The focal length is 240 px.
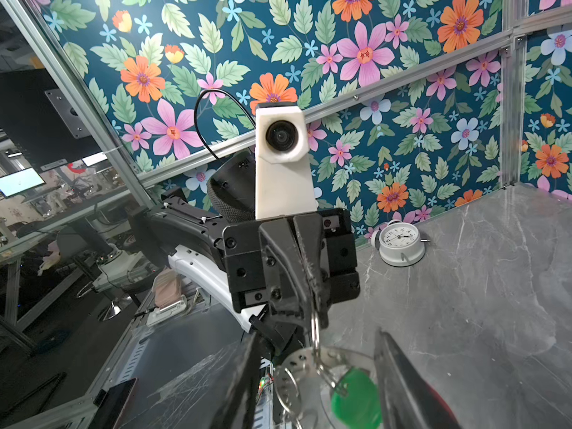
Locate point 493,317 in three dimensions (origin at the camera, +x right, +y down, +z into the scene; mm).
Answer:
(378, 177, 399)

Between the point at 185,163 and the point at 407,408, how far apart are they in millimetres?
658

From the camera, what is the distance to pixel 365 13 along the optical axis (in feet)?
1.75

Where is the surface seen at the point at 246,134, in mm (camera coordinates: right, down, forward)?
(-93, -185, 606)

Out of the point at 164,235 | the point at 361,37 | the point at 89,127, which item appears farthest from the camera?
the point at 89,127

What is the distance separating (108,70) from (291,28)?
41.4 cm

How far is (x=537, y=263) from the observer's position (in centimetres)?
43.6

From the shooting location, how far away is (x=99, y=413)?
0.60 meters

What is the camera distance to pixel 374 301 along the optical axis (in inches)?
21.16

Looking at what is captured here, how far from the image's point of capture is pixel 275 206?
19.6cm

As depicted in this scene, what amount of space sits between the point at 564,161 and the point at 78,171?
4.236 ft

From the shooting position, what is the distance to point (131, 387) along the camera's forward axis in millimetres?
625

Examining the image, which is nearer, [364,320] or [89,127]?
[364,320]

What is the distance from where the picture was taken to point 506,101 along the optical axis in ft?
1.98

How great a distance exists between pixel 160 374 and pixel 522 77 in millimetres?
1166

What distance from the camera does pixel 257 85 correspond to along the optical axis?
0.59m

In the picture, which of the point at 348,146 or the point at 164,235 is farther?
the point at 348,146

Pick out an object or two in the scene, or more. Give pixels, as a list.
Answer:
- green tag (356,397)
